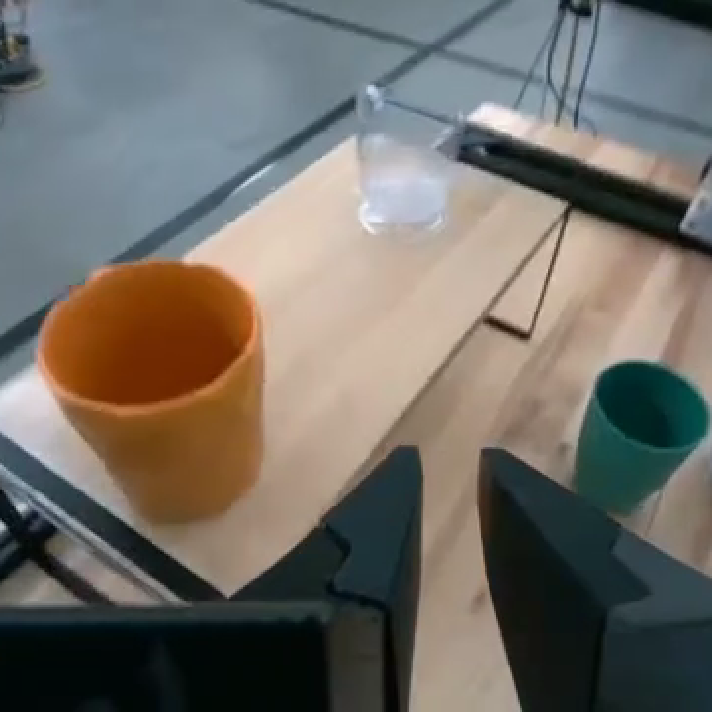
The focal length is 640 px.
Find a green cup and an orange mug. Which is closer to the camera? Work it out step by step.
Green cup: at (647, 418), depth ≈ 47.5 cm
Orange mug: at (151, 339), depth ≈ 30.5 cm
Compare the depths: 30.5 < 47.5
Answer: orange mug
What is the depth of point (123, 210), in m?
2.21
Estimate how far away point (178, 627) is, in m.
0.04
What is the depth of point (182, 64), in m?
3.04
